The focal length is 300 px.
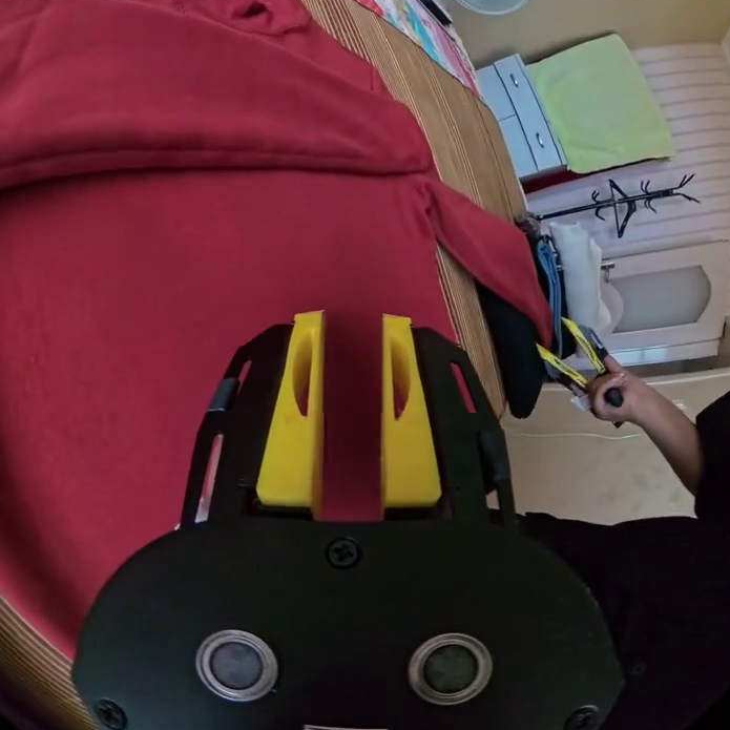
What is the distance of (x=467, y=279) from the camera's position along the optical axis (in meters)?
0.45

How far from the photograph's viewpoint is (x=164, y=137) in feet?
0.38

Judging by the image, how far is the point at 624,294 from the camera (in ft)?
6.04

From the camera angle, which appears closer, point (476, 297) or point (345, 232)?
point (345, 232)

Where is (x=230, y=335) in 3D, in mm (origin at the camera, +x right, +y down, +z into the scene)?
(-79, -16, 164)

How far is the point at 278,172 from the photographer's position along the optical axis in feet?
0.62

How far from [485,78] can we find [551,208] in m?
1.15

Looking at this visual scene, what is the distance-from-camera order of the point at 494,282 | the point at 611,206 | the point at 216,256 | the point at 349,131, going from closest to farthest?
the point at 216,256, the point at 349,131, the point at 494,282, the point at 611,206

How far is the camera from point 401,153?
29.6cm

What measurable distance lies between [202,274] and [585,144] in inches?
101.45

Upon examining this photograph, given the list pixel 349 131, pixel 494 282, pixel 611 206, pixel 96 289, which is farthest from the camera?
pixel 611 206

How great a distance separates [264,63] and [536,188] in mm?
2493

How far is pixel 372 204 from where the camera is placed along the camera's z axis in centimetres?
26.9

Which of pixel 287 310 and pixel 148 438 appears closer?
pixel 148 438

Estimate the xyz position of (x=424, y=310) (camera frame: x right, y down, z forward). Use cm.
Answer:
(6.8, -6.0, 32.6)

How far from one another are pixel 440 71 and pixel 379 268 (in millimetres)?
738

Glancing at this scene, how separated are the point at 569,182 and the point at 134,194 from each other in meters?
2.71

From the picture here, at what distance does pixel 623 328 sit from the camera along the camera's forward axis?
197.9cm

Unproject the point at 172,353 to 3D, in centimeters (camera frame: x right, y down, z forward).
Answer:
(-10.2, -0.3, 13.8)

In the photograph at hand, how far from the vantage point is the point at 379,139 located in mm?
271

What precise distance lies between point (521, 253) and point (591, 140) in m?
2.13

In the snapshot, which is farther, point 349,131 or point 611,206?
point 611,206

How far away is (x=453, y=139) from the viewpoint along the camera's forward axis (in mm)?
492
